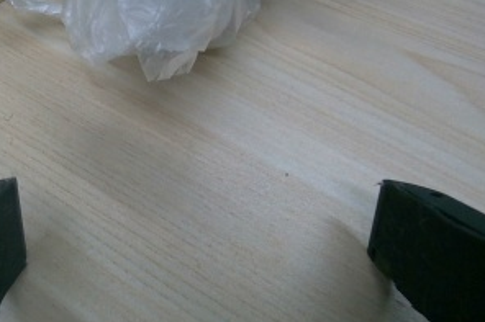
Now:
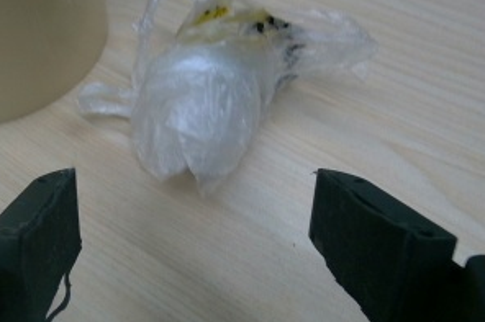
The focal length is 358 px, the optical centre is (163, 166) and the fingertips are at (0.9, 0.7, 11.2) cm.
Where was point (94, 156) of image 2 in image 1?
[32, 68]
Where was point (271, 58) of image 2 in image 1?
out of view
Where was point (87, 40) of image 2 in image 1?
out of view
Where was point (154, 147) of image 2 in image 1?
[89, 23]
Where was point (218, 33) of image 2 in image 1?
out of view
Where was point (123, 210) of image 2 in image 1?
[65, 132]
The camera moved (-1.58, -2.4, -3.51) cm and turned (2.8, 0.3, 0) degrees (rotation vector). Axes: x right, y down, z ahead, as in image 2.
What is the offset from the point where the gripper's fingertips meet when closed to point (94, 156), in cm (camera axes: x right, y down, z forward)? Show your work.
Same point in image 1: (32, 68)
Lens distortion: small
Without the rotation = (32, 68) rotated by (-2.8, -0.3, 0) degrees = (31, 86)
Shift in y = 86 - 156 = -70 px
Pixels from centre = 86 - 166 = -80 px
Depth = (focal length × move down - pixels from centre × move ahead) / shift = (358 × (-2.4) - (-80) × (-3.51)) / (-70) = (-859.2 - 280.8) / (-70) = -1140 / (-70) = 16.3 cm
Right of the camera = (x - centre x) × depth / focal length = (94 - 163) × 16.3 / 358 = -3.1 cm
Down from the camera = (y - centre y) × depth / focal length = (156 - 166) × 16.3 / 358 = -0.5 cm
Offset = (right, down, depth) - fingertips = (-3.1, -0.5, 16.3) - (0.9, 0.7, 11.2) = (-4.0, -1.2, 5.1) cm
Between the fingers? no
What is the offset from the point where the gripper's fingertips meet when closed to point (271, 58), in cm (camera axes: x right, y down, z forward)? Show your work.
Same point in image 1: out of view, so can't triangulate
Depth by eye ≈ 14.0 cm
Right of the camera = (x - centre x) × depth / focal length = (271 - 163) × 14.0 / 358 = 4.2 cm
Down from the camera = (y - centre y) × depth / focal length = (58 - 166) × 14.0 / 358 = -4.2 cm
Offset = (right, down, depth) - fingertips = (4.2, -4.2, 14.0) - (0.9, 0.7, 11.2) = (3.3, -4.9, 2.8) cm
Between the fingers? no
